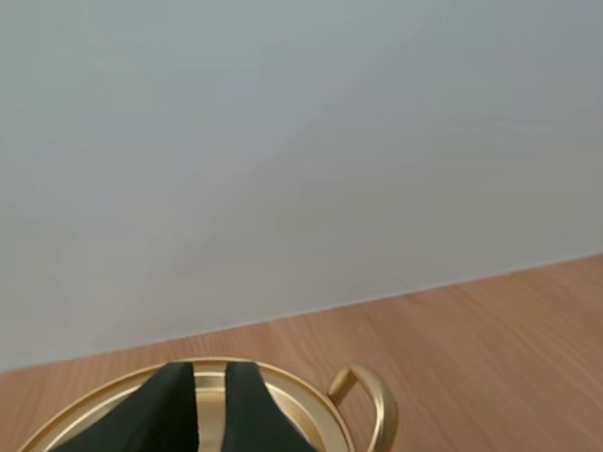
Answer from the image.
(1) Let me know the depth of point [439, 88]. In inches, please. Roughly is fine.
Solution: Point [439, 88] sits about 17 in away.
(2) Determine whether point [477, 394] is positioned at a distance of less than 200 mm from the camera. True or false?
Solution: False.
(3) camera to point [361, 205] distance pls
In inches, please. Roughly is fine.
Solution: 17 in from the camera.
